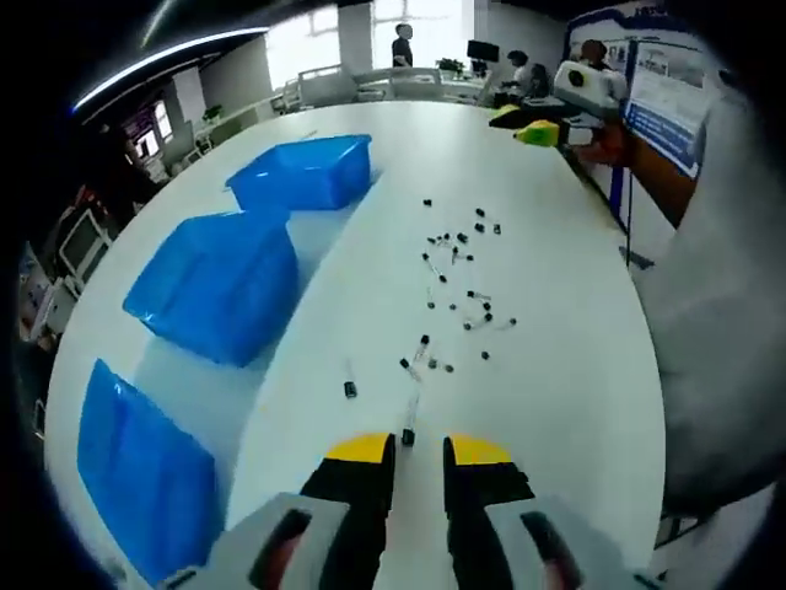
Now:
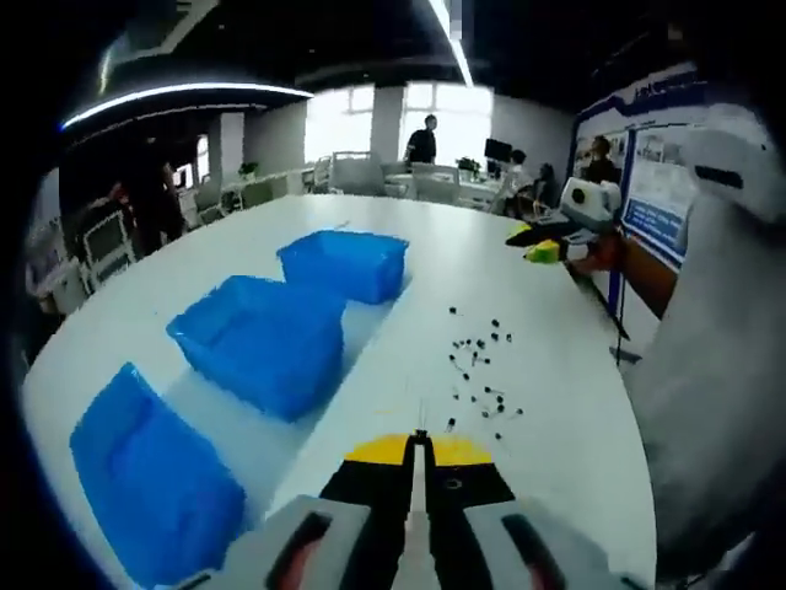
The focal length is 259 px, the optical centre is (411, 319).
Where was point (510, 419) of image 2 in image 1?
[499, 330]
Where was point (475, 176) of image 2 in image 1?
[459, 75]
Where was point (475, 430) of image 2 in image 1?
[455, 348]
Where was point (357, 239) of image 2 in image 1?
[315, 144]
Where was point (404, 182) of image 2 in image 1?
[380, 88]
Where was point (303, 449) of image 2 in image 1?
[260, 394]
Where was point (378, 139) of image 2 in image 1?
[348, 53]
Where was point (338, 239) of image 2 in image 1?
[293, 149]
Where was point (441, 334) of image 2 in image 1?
[413, 231]
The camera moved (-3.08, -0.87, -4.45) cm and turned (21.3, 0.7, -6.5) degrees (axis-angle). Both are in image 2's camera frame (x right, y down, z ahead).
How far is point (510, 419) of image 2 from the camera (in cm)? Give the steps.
Match in image 1: (499, 330)
Lens distortion: too large to triangulate
Depth ≈ 20.0 cm
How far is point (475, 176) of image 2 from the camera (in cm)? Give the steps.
Match in image 1: (459, 75)
Lens distortion: too large to triangulate
Depth ≈ 291.0 cm
